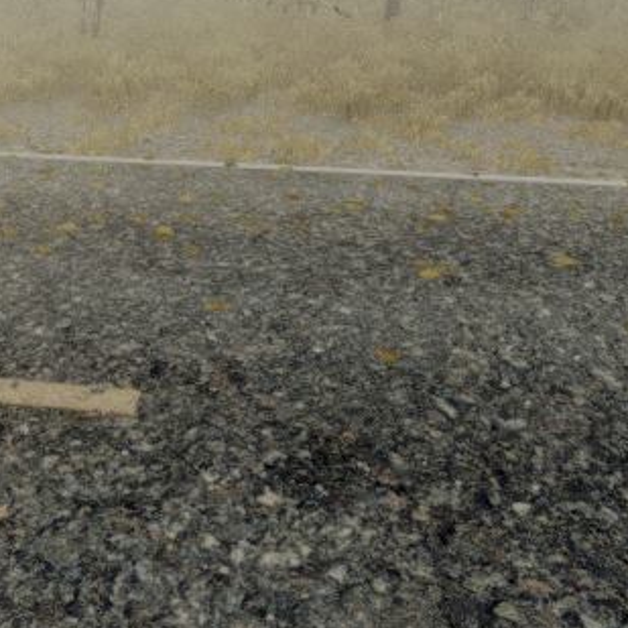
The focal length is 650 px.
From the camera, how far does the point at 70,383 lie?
319 cm

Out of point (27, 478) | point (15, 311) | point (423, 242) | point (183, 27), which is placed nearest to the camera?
point (27, 478)

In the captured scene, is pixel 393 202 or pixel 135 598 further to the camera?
pixel 393 202

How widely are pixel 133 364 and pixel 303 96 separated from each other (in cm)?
597

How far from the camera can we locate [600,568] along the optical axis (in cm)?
268

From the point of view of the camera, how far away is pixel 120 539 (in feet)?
8.19

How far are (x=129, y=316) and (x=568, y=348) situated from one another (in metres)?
2.48

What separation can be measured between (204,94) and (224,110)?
0.37 metres

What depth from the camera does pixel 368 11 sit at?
43.6 ft

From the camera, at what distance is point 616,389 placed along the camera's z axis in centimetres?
360

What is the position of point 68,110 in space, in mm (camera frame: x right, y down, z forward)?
(-3191, -2642, 7906)

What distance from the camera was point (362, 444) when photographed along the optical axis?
3067mm

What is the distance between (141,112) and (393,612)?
7.10 m

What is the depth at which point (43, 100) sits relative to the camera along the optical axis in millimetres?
8239

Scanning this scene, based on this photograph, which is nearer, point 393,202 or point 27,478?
point 27,478

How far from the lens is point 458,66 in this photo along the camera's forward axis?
8844 mm

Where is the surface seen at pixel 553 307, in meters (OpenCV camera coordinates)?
(1.41, -0.05, 4.24)

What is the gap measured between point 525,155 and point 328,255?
125 inches

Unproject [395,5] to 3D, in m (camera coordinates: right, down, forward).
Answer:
(1.59, -6.35, 13.40)

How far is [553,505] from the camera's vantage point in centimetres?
291

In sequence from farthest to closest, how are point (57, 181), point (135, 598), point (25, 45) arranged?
1. point (25, 45)
2. point (57, 181)
3. point (135, 598)

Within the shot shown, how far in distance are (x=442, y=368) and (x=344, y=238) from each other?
159 centimetres

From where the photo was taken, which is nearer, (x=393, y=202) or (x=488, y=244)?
(x=488, y=244)
